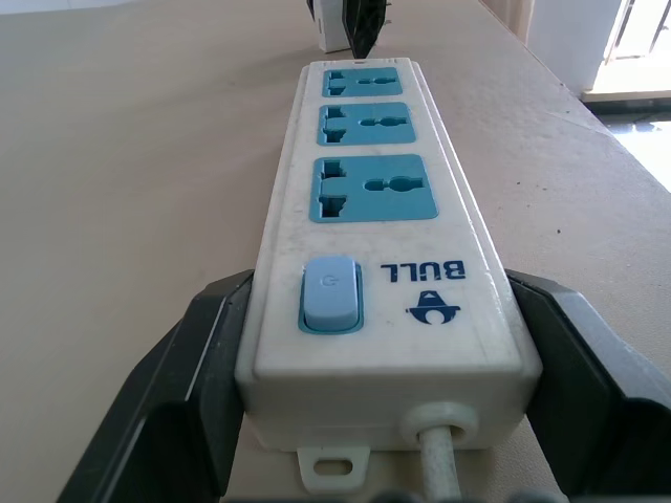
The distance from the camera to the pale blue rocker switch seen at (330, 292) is 0.08 meters.
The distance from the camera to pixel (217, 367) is 0.07 meters.
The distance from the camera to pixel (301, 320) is 0.08 meters.
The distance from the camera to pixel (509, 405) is 0.08 meters.
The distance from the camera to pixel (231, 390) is 0.07 meters.
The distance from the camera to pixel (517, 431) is 0.10 meters.
